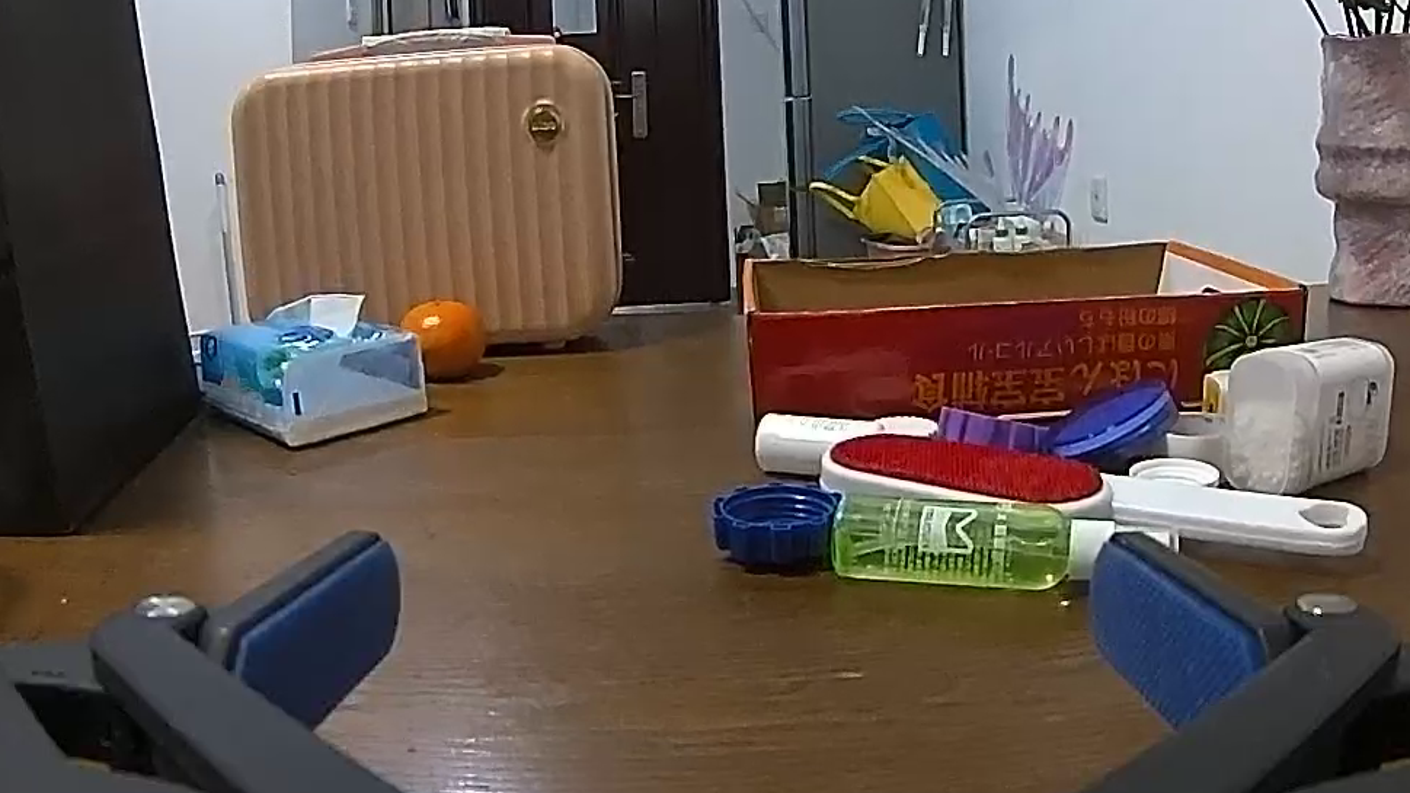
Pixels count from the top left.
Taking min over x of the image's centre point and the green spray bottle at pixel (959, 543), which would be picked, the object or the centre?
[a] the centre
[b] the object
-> a
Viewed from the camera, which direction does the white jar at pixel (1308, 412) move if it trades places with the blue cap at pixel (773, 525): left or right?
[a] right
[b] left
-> b
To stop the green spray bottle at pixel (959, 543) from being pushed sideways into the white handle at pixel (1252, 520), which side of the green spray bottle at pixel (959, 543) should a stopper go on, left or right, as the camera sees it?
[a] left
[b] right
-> b
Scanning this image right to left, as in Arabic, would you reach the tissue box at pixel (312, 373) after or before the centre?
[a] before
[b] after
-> b
